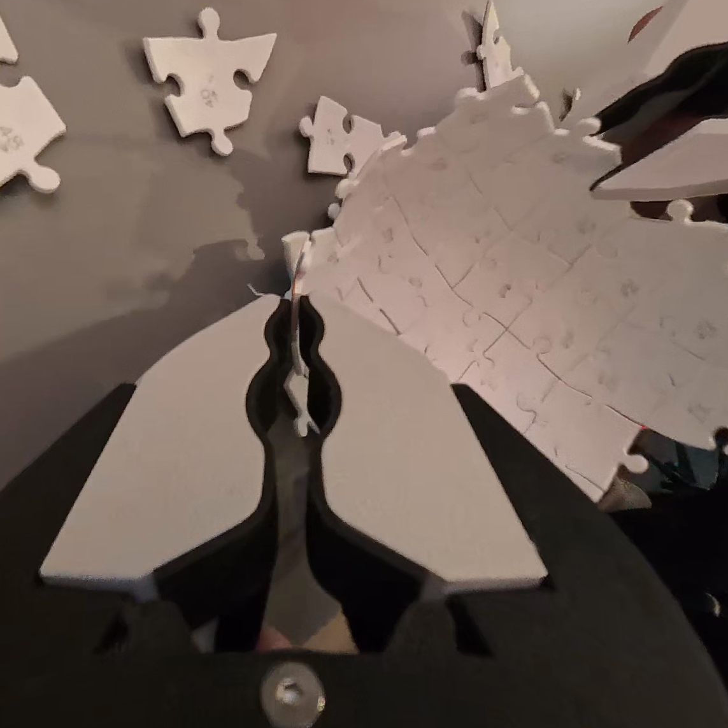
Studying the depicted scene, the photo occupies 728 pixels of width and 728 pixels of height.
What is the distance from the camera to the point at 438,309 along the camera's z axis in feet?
0.535

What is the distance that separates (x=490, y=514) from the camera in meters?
0.075

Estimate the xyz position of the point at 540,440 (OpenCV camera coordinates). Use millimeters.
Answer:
(52, 23, 167)

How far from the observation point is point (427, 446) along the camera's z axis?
8.4 centimetres

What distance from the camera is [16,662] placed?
52mm

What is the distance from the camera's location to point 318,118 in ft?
0.512

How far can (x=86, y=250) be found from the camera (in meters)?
0.111

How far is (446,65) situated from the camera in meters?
0.209

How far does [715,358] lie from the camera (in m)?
0.153

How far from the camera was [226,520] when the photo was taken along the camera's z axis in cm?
6.9

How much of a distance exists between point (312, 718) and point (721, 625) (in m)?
0.288

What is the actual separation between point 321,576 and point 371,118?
0.155 m

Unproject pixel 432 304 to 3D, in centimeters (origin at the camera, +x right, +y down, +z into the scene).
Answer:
(2.0, -1.9, 16.2)

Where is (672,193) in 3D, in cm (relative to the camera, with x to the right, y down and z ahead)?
(8.1, -4.6, 14.8)
